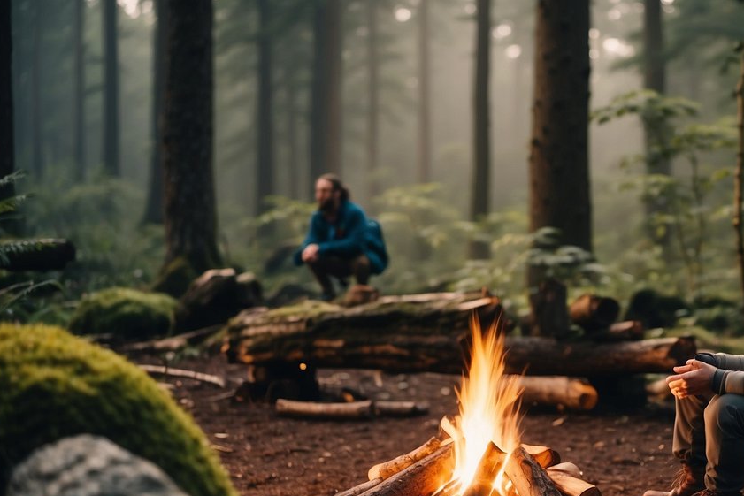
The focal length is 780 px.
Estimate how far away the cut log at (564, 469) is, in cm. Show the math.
Opposite edges: (549, 467), (582, 476)
True size: about 22.3 cm
Size in pixels = sqrt((582 - 549)^2 + (476 - 467)^2) = 34 px
Distance = focal length * true size / size in pixels = 780 * 22.3 / 34 = 511.6 cm
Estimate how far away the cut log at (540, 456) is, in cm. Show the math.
Opposite edges: (524, 444), (549, 467)
True size: about 21.9 cm
Size in pixels = sqrt((549 - 524)^2 + (467 - 444)^2) = 34 px
Distance = focal length * true size / size in pixels = 780 * 21.9 / 34 = 502.4 cm
